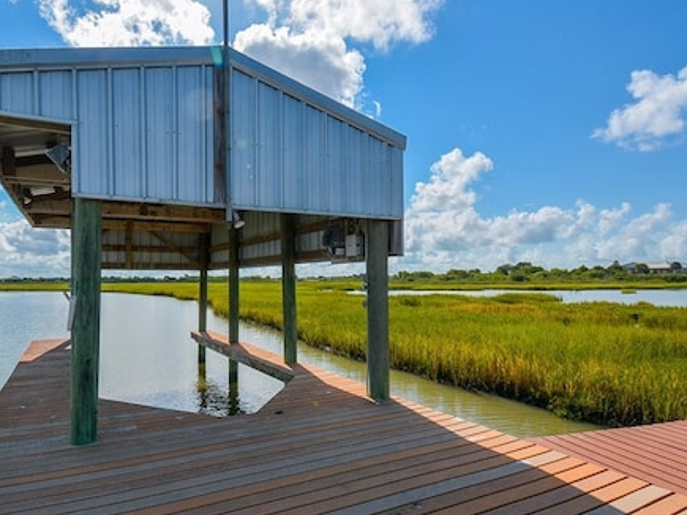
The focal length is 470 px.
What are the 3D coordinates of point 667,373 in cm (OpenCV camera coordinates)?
(572, 211, 921)

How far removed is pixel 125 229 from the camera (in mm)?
10094

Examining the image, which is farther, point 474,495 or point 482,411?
point 482,411

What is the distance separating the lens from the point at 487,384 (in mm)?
10196

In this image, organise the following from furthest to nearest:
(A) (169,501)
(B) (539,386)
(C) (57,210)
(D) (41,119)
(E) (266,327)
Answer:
(E) (266,327) → (B) (539,386) → (C) (57,210) → (D) (41,119) → (A) (169,501)

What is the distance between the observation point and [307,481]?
3.32m

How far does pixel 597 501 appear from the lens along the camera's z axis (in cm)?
325

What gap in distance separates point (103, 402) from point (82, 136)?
302cm

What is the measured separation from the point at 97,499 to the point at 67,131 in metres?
3.05

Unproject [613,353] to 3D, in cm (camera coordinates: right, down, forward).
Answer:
(600, 220, 1147)

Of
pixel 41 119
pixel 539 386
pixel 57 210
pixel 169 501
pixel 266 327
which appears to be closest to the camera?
pixel 169 501

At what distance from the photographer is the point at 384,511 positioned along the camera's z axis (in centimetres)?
292

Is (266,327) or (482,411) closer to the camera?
(482,411)

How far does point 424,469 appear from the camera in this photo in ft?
11.9

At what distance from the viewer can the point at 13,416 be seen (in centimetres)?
456

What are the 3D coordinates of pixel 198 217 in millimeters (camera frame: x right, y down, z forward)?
(-2334, -638, 7366)

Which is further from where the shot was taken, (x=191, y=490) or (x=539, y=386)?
(x=539, y=386)

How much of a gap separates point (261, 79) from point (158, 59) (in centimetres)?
106

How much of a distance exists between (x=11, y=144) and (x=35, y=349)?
5.81 metres

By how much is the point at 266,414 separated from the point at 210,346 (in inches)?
227

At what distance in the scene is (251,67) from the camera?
4843mm

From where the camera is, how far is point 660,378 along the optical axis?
886cm

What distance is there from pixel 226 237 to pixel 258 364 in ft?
11.8
